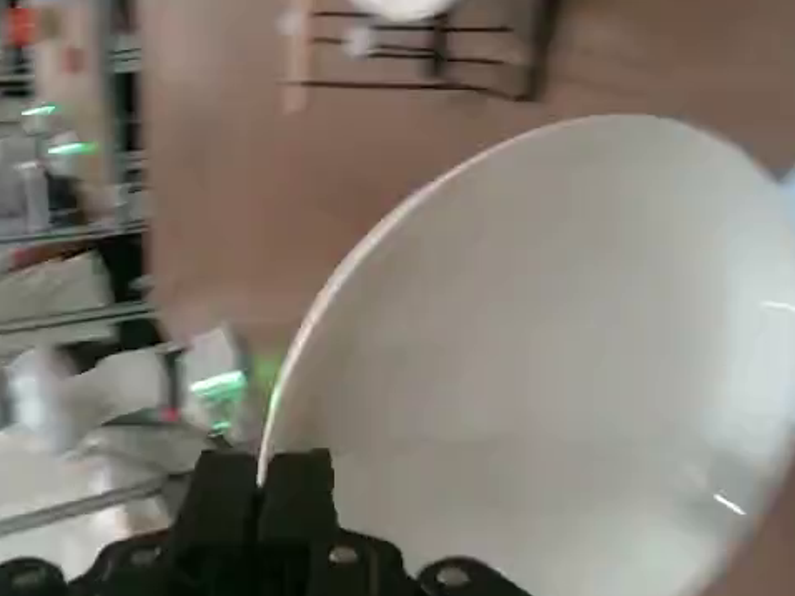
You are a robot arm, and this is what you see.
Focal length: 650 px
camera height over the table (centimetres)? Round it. 40 cm
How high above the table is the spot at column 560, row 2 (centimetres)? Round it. 0 cm
